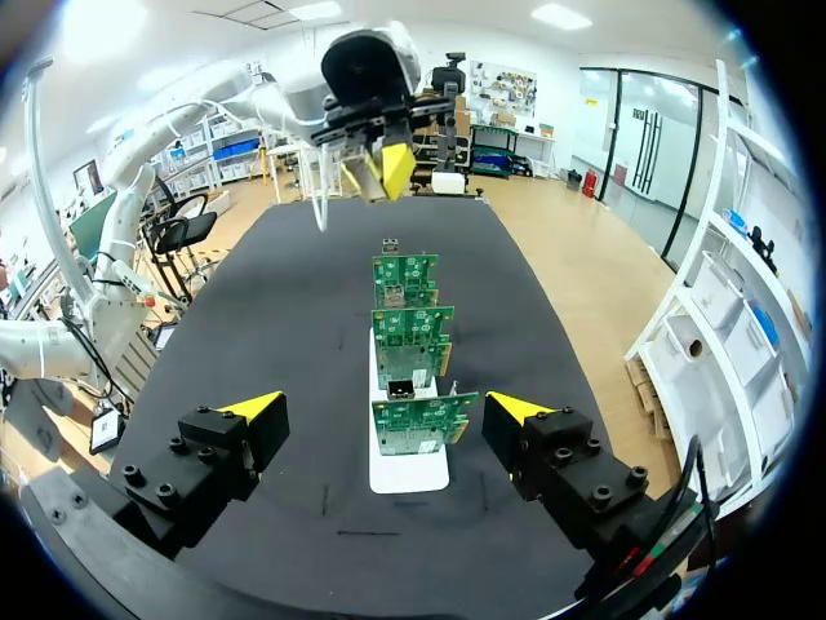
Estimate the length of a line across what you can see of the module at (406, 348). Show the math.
Real size ≈ 6.7 cm
Endpoints: (376, 350), (451, 346)
Size in pixels = √((451 - 376)² + (350 - 346)²) = 75 px
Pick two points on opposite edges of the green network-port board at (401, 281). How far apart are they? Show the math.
Real size ≈ 5.8 cm
Endpoints: (375, 282), (431, 280)
Size in pixels = √((431 - 375)² + (282 - 280)²) = 56 px
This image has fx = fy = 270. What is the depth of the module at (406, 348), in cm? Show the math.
Distance from the camera = focal length × real size / size in pixels = 270 × 6.7 / 75 = 24.1 cm
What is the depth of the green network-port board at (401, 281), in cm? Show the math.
Distance from the camera = focal length × real size / size in pixels = 270 × 5.8 / 56 = 28.0 cm
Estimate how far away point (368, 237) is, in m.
0.592
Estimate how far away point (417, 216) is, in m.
0.664
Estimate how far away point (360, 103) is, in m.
0.205
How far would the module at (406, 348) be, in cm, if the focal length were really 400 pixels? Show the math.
Distance from the camera = focal length × real size / size in pixels = 400 × 6.7 / 75 = 35.7 cm
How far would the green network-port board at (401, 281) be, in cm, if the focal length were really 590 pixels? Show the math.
Distance from the camera = focal length × real size / size in pixels = 590 × 5.8 / 56 = 61.1 cm
